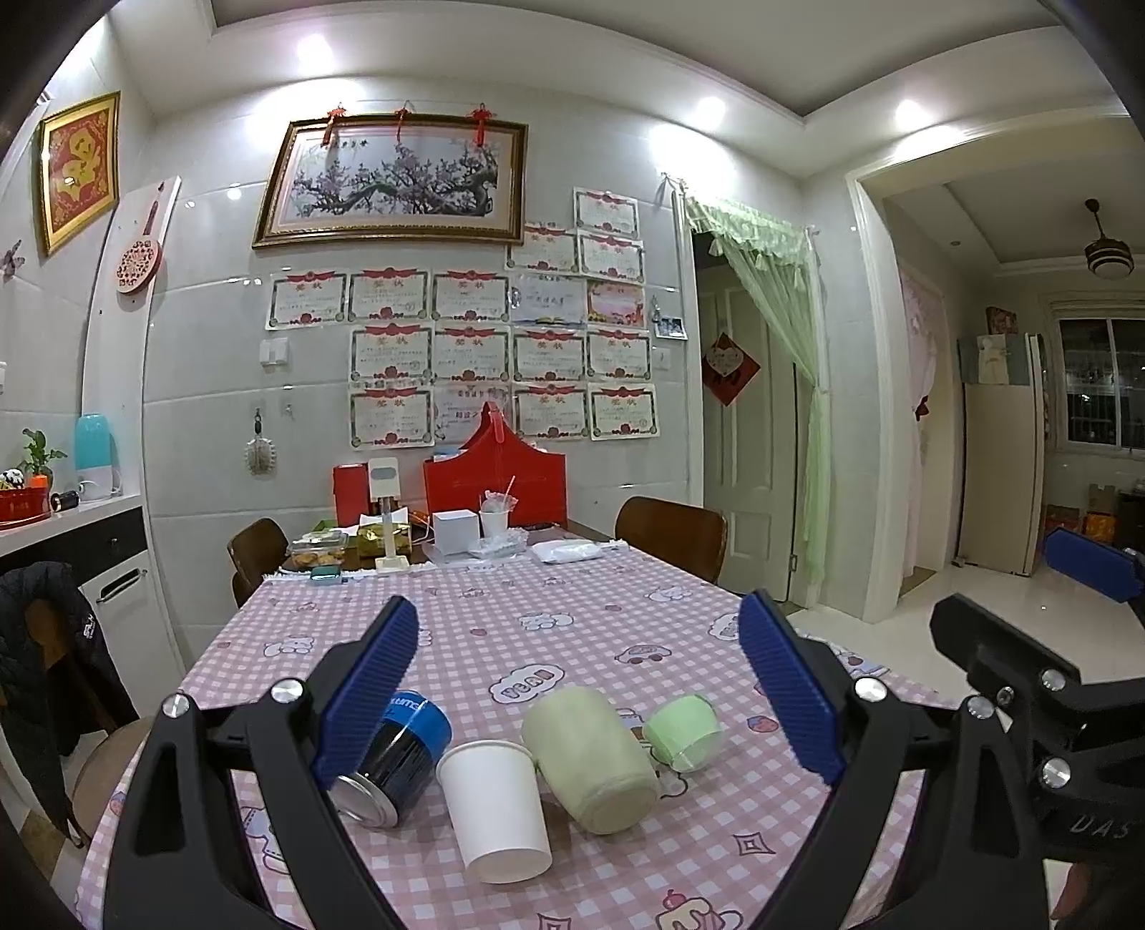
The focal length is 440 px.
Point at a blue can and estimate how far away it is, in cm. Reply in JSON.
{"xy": [376, 795], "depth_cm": 21.2}
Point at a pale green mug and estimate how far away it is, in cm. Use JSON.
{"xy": [602, 776], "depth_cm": 23.4}
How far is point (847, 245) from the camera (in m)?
1.79
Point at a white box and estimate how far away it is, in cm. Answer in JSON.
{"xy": [455, 528], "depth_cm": 100.5}
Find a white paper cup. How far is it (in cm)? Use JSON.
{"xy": [486, 780], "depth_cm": 23.1}
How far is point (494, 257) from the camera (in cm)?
138.1
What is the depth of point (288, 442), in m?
1.19
